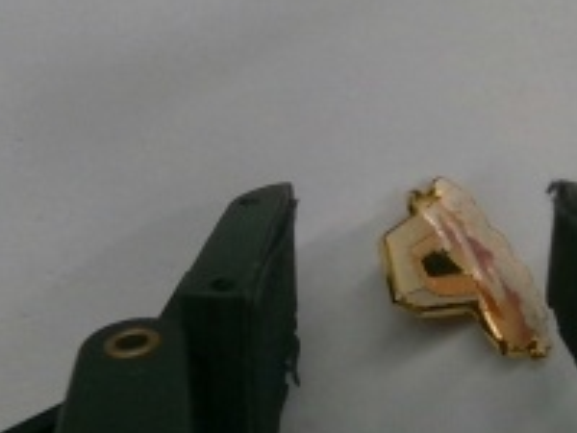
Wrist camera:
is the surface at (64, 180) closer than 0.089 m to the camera No.
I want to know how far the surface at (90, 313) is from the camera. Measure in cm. 11.6 cm.
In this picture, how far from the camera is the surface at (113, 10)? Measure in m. 0.147 m.
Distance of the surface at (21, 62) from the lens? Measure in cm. 14.0 cm.
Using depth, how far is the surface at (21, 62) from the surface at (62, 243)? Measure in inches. 1.8 in.
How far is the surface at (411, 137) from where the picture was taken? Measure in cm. 13.2 cm.
